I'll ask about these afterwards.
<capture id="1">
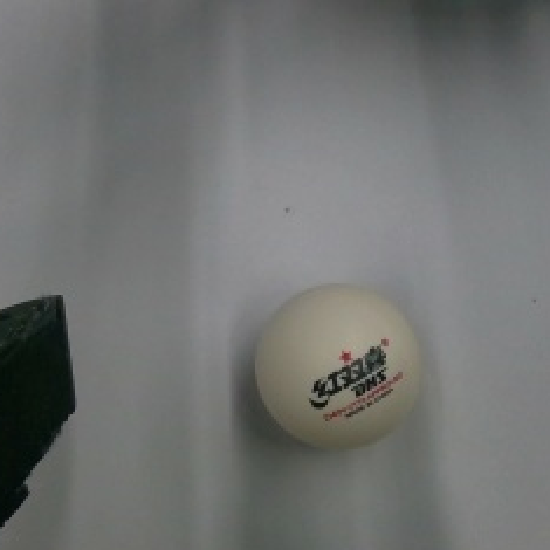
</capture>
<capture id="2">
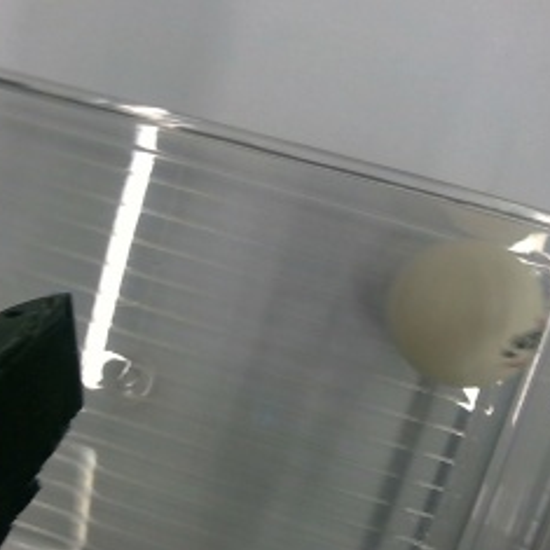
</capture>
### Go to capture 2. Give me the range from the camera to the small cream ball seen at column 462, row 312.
About 14.9 cm from the camera.

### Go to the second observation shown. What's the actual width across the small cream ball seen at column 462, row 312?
My estimate is 4.9 cm.

